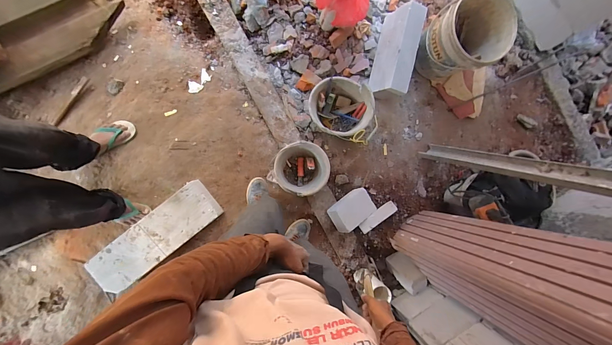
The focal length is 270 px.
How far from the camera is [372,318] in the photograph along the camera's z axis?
2.212 feet

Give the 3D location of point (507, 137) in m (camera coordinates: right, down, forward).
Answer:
(1.166, -0.203, 1.564)

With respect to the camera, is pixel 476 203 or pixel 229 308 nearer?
pixel 229 308

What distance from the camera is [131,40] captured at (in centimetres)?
134.8

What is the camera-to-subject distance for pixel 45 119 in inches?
49.49

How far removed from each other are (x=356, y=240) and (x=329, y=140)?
538 millimetres

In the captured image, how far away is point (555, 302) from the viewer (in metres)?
0.575

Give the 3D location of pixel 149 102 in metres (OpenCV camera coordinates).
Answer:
(-0.783, -0.349, 1.354)

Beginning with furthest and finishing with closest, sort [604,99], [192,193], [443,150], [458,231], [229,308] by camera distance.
[604,99], [443,150], [192,193], [458,231], [229,308]

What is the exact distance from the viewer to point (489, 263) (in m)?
0.785

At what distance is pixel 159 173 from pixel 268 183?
1.759ft

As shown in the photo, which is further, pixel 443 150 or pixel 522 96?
pixel 522 96

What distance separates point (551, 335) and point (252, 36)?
1.566m

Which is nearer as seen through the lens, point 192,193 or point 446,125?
point 192,193

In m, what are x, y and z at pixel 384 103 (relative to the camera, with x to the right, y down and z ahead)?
(0.430, -0.376, 1.488)

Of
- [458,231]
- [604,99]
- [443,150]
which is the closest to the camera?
[458,231]

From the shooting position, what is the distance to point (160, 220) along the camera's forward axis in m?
1.221

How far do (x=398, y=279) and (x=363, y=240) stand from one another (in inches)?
10.60

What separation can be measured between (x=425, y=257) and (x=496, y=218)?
305 mm

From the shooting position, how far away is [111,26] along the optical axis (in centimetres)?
129.9

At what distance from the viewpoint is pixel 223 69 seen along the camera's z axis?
4.492ft

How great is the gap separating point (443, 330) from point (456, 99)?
3.672 ft

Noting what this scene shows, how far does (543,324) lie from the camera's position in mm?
640
